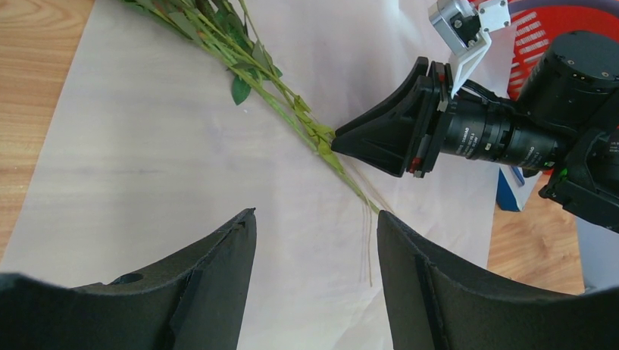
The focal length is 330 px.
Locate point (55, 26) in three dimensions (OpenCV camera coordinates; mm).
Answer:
(-194, -113, 253)

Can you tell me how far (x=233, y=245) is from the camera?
0.107m

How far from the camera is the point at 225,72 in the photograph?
31.8 cm

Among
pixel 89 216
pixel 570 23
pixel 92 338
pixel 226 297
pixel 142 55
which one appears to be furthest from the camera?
pixel 570 23

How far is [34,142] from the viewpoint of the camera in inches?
9.39

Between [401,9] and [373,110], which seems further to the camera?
[401,9]

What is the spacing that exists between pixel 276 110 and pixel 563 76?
0.800 ft

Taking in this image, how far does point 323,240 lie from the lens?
355mm

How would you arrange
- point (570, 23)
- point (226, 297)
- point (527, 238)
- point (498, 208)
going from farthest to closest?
point (527, 238), point (498, 208), point (570, 23), point (226, 297)

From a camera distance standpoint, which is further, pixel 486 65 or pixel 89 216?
pixel 486 65

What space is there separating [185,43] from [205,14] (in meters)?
0.036

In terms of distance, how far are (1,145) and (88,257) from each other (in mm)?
96

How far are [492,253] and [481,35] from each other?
396mm

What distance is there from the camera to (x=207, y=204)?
296 mm

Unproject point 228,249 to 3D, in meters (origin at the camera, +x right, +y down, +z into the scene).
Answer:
(-0.025, 0.023, 0.101)

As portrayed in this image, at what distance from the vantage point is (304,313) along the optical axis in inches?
13.07

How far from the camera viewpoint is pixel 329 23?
0.392 m

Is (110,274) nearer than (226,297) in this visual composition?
No

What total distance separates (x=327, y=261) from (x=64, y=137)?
10.24 inches

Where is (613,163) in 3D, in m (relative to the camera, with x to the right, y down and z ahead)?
(0.242, -0.009, 0.251)

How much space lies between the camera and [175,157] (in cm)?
28.6

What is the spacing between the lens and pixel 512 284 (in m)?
0.072

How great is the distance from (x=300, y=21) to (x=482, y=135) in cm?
23.1
